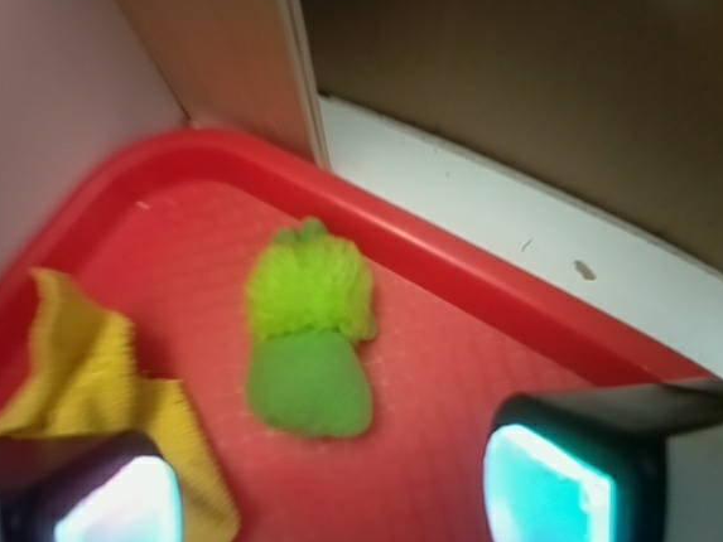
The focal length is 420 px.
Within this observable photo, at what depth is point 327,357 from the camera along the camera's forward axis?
0.388 feet

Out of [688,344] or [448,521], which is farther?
[688,344]

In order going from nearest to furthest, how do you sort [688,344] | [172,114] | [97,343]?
[97,343]
[688,344]
[172,114]

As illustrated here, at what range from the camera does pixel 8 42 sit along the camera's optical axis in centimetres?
12.2

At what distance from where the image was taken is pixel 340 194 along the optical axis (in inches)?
6.07

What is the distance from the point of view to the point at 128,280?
0.162 m

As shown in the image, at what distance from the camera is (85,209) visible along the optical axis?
16.1 cm

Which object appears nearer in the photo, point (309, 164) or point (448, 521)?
point (448, 521)

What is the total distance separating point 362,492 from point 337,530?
0.014 metres

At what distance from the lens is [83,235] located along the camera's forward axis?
0.163 meters

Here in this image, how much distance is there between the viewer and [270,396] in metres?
0.114

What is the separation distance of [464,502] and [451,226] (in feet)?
0.330

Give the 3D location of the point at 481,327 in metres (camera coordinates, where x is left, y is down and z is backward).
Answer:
(-0.043, 0.020, -0.151)

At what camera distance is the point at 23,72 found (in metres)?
0.131

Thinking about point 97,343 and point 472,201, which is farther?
point 472,201

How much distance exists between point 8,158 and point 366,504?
177 mm

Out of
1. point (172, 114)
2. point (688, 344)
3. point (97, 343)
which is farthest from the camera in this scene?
point (172, 114)

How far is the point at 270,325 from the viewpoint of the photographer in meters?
0.122

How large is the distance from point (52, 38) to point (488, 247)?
0.179 m

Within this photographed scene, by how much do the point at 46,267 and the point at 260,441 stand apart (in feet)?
0.363

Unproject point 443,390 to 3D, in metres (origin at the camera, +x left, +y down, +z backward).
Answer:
(-0.028, 0.041, -0.143)

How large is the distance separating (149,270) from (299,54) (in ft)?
0.332

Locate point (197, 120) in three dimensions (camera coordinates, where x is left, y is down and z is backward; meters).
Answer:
(0.076, -0.071, -0.190)
